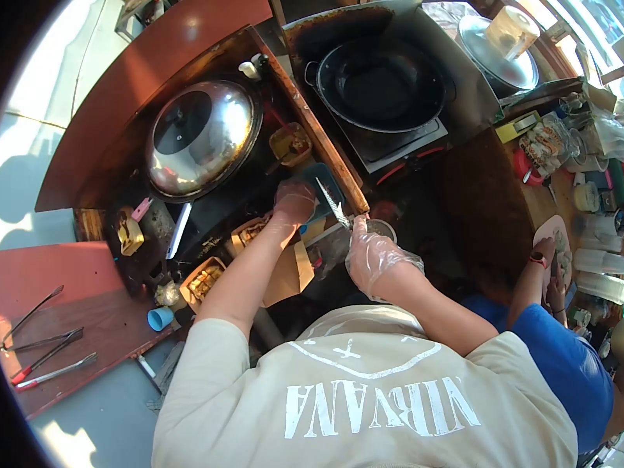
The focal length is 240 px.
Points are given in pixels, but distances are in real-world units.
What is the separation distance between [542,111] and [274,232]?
0.882 meters

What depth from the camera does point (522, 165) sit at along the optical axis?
491 mm

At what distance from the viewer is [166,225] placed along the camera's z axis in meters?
0.572

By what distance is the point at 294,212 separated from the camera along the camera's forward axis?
19.45 inches

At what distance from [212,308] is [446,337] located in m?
0.365

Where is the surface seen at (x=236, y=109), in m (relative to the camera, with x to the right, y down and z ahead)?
(-0.174, -0.270, 0.461)

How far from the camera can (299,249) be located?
1.995 ft

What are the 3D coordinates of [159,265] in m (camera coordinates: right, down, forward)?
(-0.449, 0.083, 0.593)

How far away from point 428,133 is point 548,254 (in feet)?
1.735

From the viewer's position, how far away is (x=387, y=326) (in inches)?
14.13

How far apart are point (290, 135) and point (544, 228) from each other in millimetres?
863

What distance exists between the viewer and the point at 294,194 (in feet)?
1.654

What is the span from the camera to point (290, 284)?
561 millimetres

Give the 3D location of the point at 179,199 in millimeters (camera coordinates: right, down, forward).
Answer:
(-286, -74, 454)

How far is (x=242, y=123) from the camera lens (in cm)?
46.1

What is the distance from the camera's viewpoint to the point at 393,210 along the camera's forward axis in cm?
85.9
